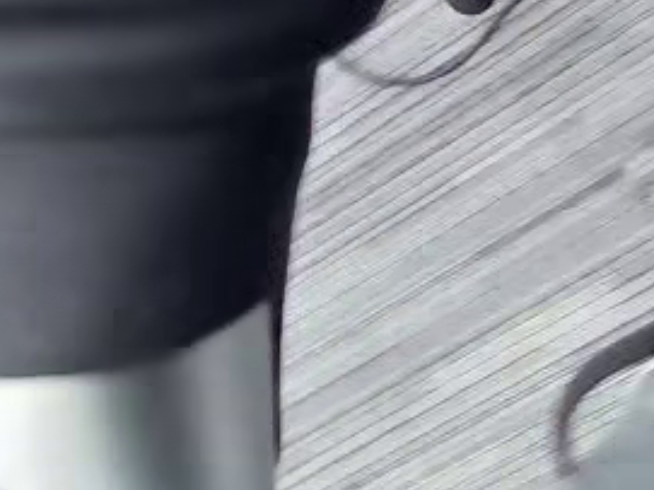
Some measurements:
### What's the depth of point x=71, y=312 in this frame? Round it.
Around 9 cm.

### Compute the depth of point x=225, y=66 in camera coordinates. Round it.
It's about 6 cm away.

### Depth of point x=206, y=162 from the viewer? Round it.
Somewhere near 7 cm.

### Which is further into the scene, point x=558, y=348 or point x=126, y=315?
Farther: point x=558, y=348

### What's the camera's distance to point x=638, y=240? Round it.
Point x=638, y=240 sits about 53 cm away.

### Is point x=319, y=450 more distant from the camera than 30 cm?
yes

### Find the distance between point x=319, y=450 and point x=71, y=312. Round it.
Somewhere around 63 cm.

